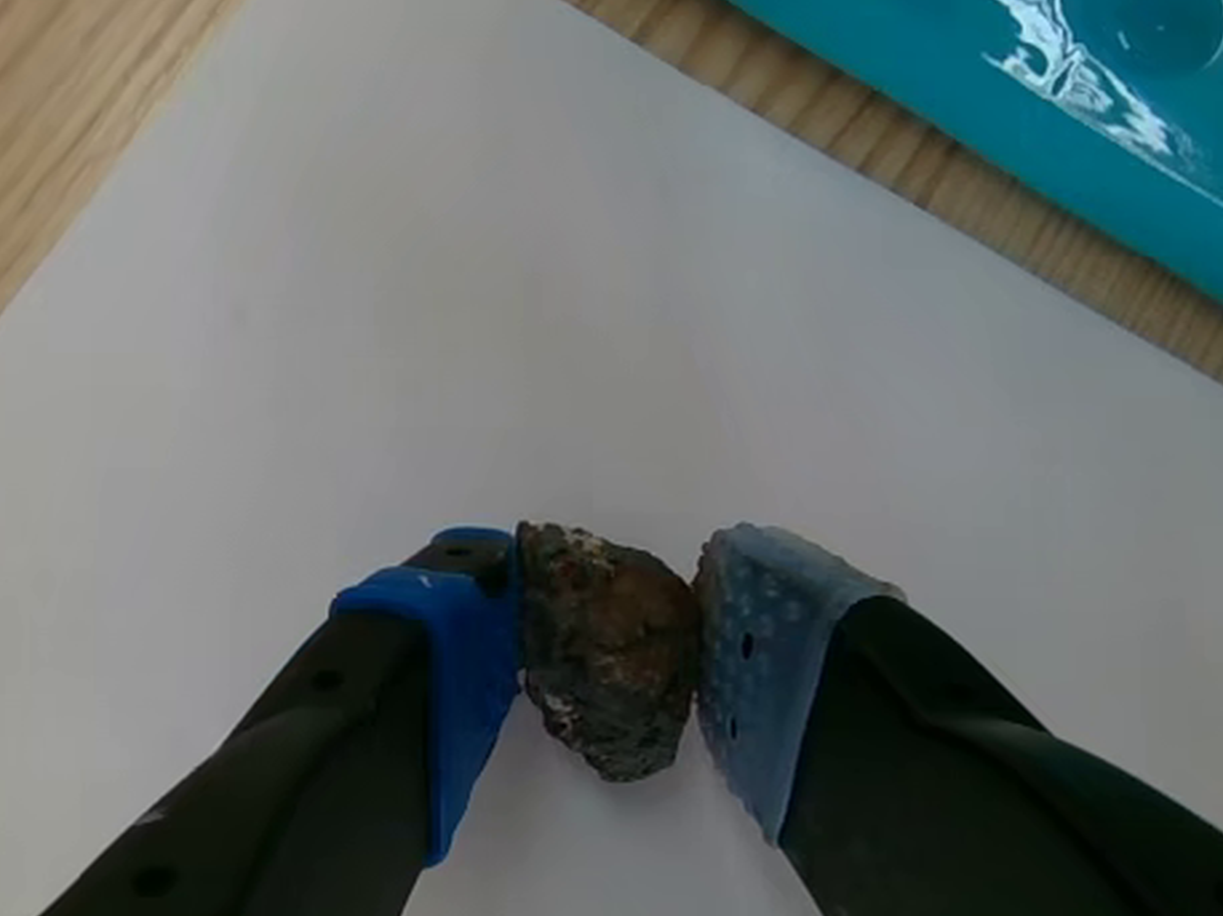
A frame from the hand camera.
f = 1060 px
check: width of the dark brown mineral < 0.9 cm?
no

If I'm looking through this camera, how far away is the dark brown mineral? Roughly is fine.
approximately 12 cm

